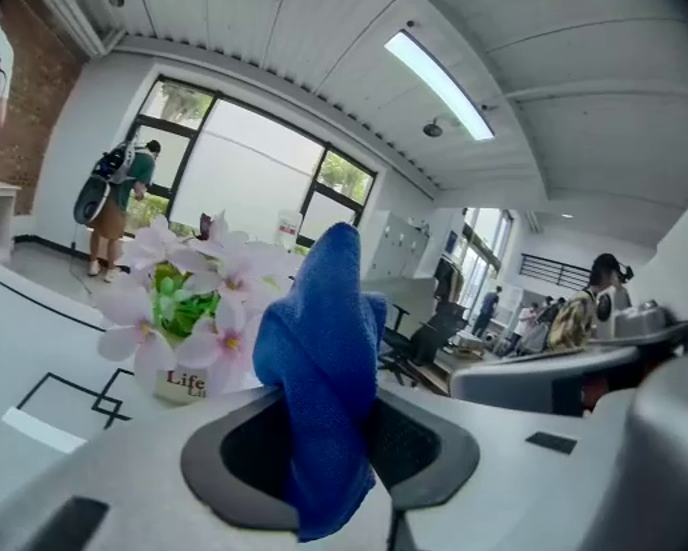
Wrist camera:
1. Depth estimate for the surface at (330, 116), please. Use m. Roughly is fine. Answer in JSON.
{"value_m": 2.3}
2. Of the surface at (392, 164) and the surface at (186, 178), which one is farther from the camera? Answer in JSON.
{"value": "surface at (392, 164)"}
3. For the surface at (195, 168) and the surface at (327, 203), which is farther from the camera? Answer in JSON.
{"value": "surface at (327, 203)"}
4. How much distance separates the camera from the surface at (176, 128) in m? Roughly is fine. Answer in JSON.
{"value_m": 1.7}
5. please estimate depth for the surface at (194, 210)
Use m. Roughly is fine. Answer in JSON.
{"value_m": 2.1}
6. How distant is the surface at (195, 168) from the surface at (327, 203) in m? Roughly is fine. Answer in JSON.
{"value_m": 1.9}
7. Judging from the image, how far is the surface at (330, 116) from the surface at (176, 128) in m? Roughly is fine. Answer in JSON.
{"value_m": 2.0}
